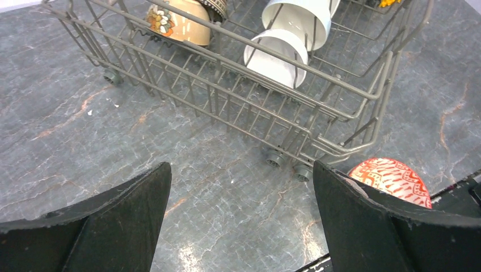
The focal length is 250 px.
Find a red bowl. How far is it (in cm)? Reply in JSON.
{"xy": [383, 173], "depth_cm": 34.4}
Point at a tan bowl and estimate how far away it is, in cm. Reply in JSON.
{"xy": [172, 25], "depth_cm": 38.3}
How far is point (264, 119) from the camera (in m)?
0.46
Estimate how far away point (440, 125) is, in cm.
46.9
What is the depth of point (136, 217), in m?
0.10
